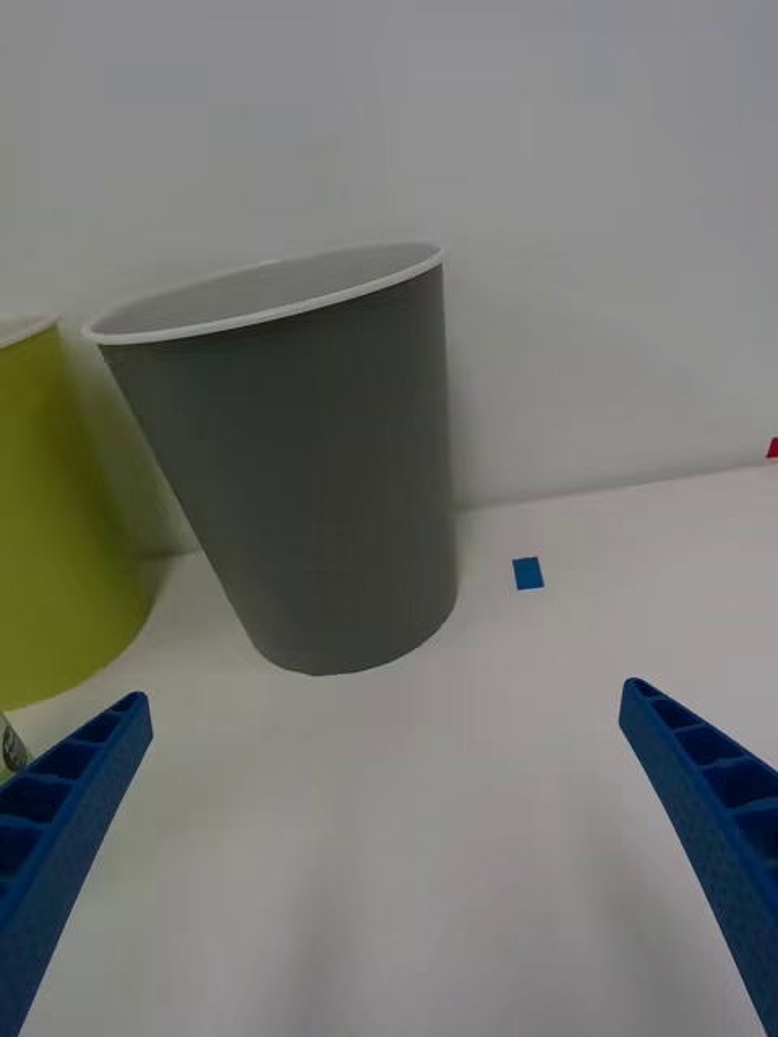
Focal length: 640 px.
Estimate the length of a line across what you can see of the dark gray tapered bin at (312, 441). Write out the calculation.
Physical size ≈ 28.5 cm
Opposite edges: (258, 265), (330, 672)
Size in the image = √((330 − 258)² + (672 − 265)²) = 413 px
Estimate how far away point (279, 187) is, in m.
0.42
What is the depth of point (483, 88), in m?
0.40
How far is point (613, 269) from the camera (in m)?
0.46
